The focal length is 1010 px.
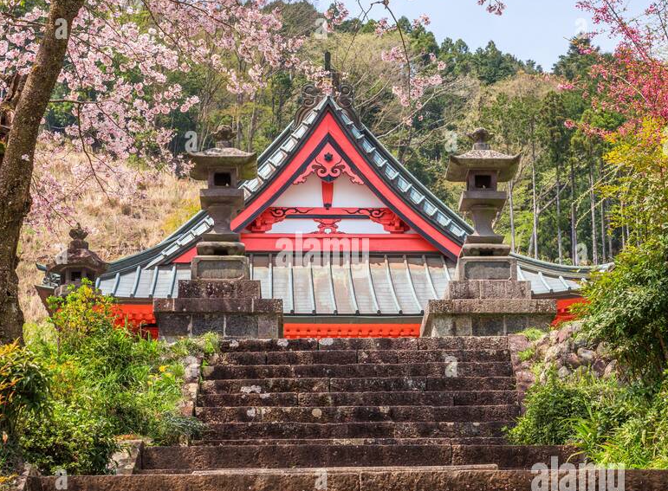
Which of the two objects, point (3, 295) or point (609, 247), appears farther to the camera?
point (609, 247)

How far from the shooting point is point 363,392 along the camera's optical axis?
10.4m

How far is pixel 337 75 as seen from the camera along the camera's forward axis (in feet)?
61.7

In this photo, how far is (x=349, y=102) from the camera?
60.2 feet

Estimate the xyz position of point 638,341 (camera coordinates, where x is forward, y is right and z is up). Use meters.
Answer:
(8.26, 2.49, -0.79)

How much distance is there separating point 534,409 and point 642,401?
4.20 feet

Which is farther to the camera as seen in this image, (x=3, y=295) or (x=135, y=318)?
(x=135, y=318)

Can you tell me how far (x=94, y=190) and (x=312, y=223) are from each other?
26.0 m

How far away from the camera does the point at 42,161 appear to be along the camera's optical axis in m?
15.9

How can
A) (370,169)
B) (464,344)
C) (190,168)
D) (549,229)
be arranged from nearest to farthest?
(464,344)
(190,168)
(370,169)
(549,229)

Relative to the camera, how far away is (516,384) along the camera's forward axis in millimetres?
10573

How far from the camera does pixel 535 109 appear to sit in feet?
118

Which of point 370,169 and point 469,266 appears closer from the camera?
point 469,266

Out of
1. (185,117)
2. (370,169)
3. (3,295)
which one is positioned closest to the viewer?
(3,295)

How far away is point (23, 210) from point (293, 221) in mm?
8361

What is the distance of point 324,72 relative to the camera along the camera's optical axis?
15.9m

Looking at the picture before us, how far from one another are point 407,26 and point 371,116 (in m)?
8.38

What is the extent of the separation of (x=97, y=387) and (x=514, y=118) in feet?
94.0

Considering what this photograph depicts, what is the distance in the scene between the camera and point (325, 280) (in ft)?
56.4

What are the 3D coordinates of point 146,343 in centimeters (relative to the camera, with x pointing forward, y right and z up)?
(1075, -201, -105)

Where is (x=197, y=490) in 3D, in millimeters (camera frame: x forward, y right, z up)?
(6760, -931, -1666)

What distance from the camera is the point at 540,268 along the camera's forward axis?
57.9 feet

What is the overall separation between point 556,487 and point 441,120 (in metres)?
35.8
